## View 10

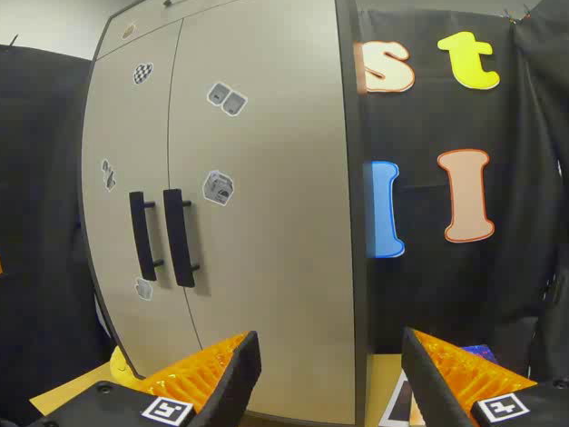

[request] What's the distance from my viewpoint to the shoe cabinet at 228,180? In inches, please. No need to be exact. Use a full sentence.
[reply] Looking through the camera, the shoe cabinet at 228,180 is about 14 in away.
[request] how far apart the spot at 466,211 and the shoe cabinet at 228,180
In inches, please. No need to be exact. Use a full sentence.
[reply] The shoe cabinet at 228,180 lies at a distance from the spot at 466,211 of about 29 in.
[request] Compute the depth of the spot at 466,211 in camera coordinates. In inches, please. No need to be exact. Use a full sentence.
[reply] Measured from the camera, the spot at 466,211 is 29 in away.
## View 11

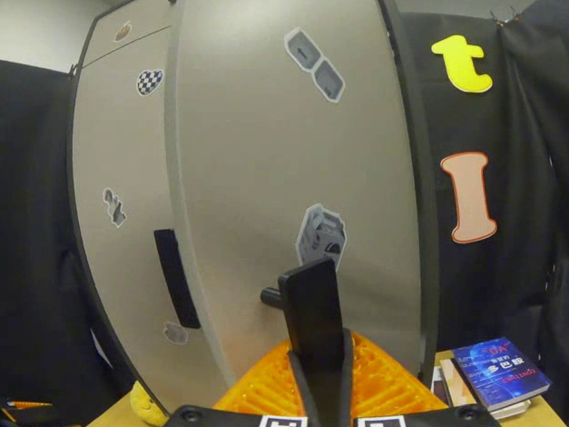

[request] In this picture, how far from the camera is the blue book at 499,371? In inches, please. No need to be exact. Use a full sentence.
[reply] The camera is separated from the blue book at 499,371 by 17 in.
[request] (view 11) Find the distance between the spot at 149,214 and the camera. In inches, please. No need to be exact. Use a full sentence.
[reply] The distance between the lens and the spot at 149,214 is 14 in.
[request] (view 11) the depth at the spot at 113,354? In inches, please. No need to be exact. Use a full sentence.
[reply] The spot at 113,354 lies at roughly 32 in from the camera.
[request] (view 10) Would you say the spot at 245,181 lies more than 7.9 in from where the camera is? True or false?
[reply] true
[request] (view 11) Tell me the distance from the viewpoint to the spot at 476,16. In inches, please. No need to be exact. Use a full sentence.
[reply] The spot at 476,16 appears at a camera distance of 28 in.
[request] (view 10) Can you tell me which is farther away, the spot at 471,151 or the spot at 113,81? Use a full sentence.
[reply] Looking at the spot at 471,151 and the spot at 113,81, the one further back is the spot at 471,151.
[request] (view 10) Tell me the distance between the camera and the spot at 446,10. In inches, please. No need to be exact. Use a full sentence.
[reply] The z-distance from the camera to the spot at 446,10 is 28 in.
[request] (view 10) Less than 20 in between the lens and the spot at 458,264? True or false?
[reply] false
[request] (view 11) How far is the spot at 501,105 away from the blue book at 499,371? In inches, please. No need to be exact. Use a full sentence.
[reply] The spot at 501,105 and the blue book at 499,371 sit about 37 in from each other.
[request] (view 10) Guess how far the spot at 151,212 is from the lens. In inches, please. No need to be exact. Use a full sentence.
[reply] The camera is separated from the spot at 151,212 by 16 in.
